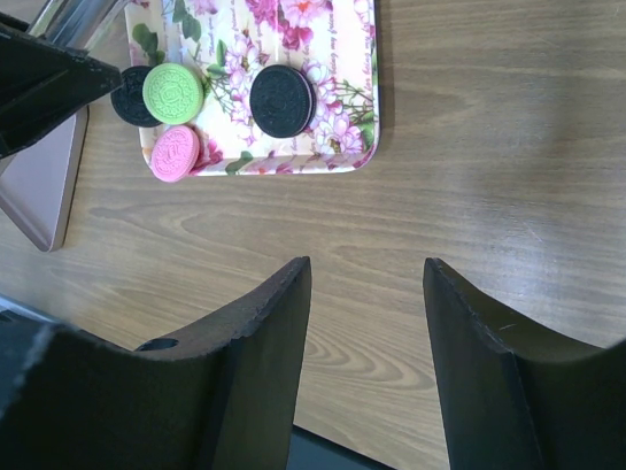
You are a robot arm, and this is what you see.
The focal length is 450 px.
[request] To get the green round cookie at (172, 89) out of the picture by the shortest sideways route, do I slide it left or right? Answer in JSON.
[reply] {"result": "left"}
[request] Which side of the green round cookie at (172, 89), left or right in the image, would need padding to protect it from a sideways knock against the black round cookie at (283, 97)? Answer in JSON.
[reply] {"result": "right"}
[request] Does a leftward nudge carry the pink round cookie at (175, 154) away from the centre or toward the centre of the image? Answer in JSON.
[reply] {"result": "away from the centre"}
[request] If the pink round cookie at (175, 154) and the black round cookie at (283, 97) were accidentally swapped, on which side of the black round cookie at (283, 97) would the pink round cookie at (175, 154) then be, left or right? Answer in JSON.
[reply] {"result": "right"}
